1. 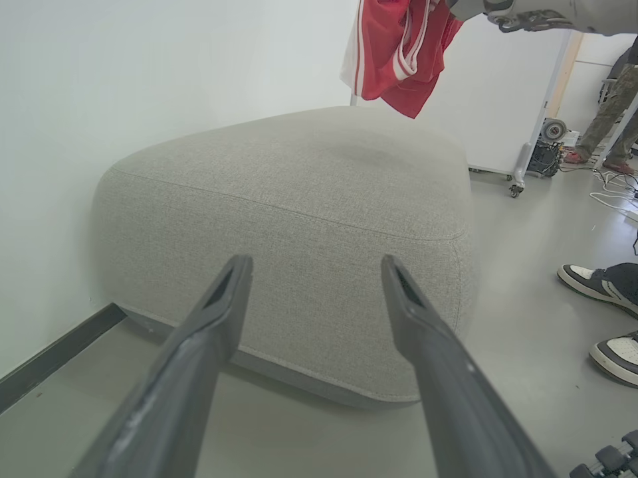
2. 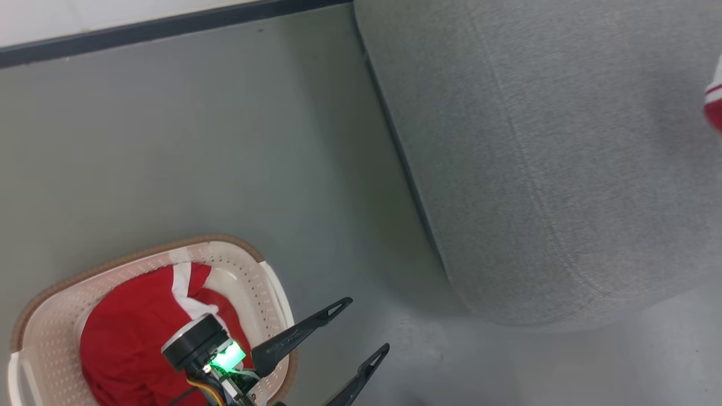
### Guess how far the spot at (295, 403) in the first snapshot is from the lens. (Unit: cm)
50.7 centimeters

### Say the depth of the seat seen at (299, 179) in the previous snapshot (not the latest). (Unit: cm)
41.8 centimeters

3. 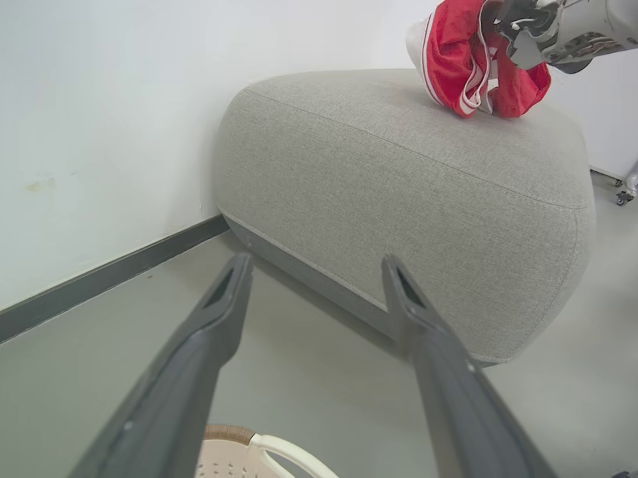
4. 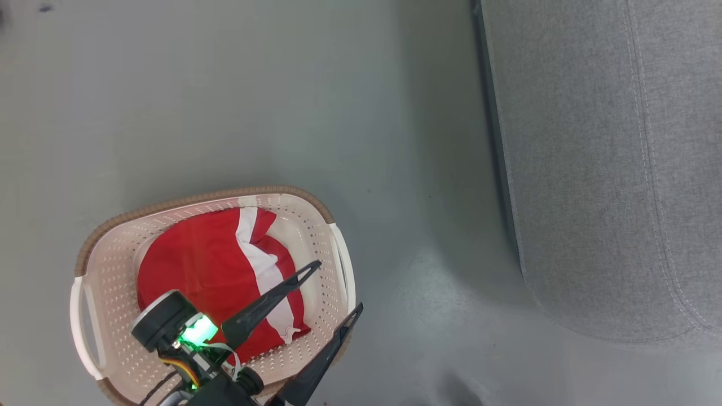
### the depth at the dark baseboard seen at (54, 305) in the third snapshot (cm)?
45.6 centimeters

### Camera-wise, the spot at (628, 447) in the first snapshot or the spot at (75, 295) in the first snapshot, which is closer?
The spot at (628, 447) in the first snapshot

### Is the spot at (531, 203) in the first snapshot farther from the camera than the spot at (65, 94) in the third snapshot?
Yes

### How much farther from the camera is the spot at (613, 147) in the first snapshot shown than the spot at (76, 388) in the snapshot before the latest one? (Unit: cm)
196.2 centimeters

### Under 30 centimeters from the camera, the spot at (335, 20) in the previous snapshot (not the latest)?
No

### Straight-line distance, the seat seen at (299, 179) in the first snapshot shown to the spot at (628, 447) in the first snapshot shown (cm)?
48.3 centimeters

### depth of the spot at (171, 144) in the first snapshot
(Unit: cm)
52.5 centimeters

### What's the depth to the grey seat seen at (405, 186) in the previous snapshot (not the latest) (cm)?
39.4 centimeters

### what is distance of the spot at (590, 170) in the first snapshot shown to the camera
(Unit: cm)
239.6 centimeters

